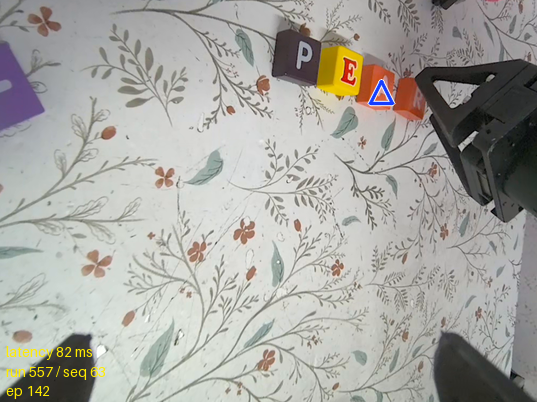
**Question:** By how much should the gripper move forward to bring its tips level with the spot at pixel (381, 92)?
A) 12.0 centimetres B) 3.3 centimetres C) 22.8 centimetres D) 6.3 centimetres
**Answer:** C)

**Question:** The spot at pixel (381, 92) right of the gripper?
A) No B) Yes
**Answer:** B)

